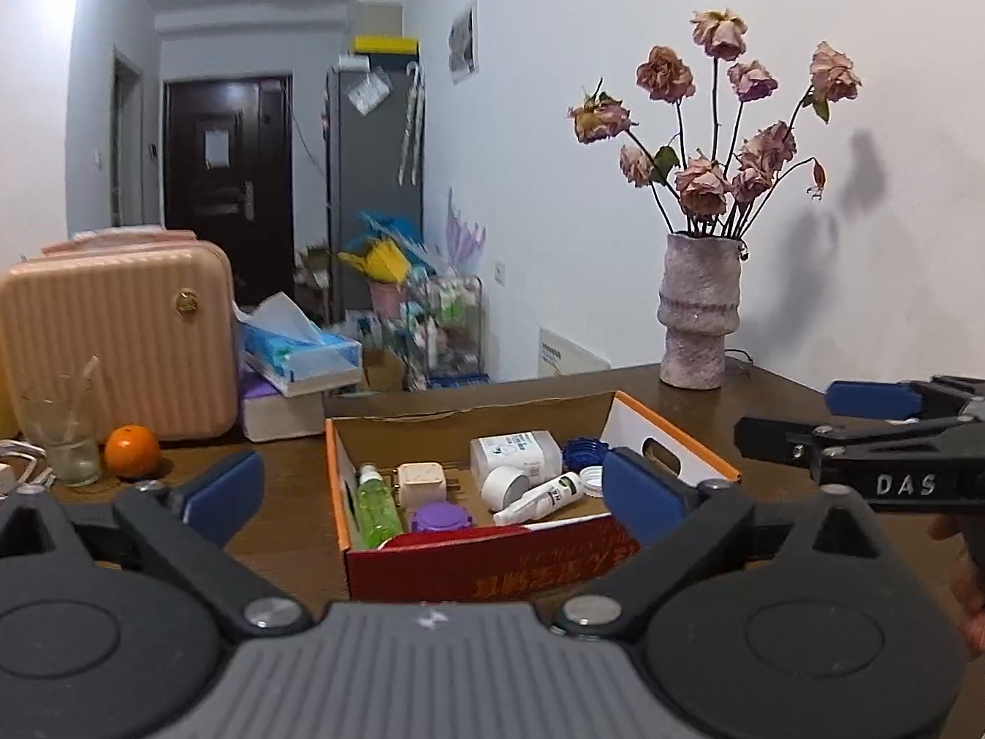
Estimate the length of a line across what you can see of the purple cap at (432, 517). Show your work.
Physical size ≈ 5.1 cm
Edge pixels: (412, 517), (471, 517)
Size in the image = 471 - 412 = 59 px
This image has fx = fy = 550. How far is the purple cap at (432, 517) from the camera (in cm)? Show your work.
Depth = focal length · physical size / size in the image = 550 · 5.1 / 59 = 47.5 cm
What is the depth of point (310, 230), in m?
4.700
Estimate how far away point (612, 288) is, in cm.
139.1
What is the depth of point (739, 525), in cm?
7.8
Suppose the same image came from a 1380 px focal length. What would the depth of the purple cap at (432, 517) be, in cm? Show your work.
Depth = focal length · physical size / size in the image = 1380 · 5.1 / 59 = 119.3 cm
